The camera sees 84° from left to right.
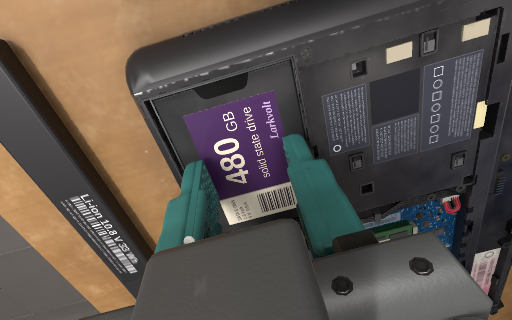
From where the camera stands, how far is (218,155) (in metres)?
0.157

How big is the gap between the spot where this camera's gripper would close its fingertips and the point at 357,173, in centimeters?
6.6

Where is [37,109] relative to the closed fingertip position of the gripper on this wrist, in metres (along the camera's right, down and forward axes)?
(-0.109, -0.031, -0.011)

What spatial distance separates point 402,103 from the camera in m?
0.150

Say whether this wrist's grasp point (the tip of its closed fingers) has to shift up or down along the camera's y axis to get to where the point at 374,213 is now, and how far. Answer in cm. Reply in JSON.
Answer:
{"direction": "down", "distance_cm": 3.1}

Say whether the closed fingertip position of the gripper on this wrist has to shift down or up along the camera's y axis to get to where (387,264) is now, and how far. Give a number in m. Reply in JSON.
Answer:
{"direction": "down", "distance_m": 0.019}

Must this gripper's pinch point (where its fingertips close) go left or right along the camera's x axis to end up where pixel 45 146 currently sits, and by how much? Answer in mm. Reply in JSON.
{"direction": "left", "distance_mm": 112}

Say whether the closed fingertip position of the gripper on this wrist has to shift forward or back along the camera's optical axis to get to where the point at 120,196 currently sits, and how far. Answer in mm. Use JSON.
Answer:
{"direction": "forward", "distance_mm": 37}

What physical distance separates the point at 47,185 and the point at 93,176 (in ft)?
0.082

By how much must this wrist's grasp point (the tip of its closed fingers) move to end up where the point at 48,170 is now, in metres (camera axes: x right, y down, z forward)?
(-0.116, 0.001, 0.006)

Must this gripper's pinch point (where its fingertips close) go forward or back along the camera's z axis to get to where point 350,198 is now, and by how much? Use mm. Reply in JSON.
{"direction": "forward", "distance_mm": 22}

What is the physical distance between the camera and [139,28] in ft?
0.471

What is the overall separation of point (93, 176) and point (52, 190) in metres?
0.024

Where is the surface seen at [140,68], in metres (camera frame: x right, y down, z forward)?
(-0.053, -0.042, 0.130)

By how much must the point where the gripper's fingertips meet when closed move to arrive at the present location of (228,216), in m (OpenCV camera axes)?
(-0.014, 0.031, 0.023)

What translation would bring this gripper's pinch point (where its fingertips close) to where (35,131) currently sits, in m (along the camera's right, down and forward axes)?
(-0.114, -0.020, -0.007)

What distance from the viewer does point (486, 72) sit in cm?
14.5

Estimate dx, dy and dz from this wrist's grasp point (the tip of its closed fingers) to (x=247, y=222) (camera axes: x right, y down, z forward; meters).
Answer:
(-0.002, 0.036, 0.027)

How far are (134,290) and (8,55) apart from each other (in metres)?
0.179

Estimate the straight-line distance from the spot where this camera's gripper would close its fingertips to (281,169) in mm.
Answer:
20
